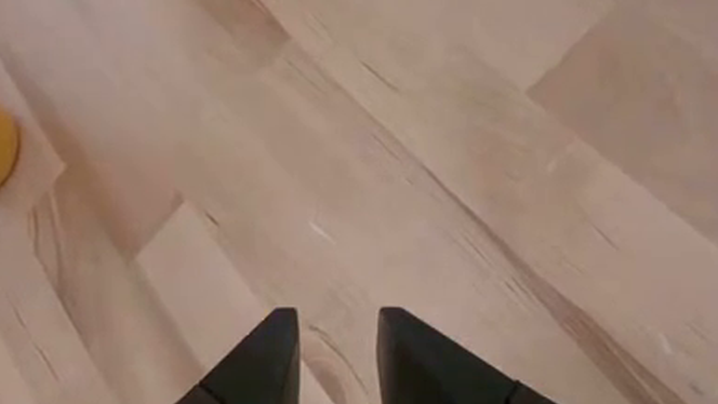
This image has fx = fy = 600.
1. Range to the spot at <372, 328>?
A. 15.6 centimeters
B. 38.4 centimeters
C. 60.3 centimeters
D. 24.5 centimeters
D
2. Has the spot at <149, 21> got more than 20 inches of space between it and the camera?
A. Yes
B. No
B
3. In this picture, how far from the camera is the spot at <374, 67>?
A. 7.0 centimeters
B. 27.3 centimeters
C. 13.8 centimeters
B
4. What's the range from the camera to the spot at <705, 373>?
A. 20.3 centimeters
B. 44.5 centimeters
A
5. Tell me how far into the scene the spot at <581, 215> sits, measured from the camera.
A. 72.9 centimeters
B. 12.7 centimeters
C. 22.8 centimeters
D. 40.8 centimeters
C
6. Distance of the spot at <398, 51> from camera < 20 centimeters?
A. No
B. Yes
A
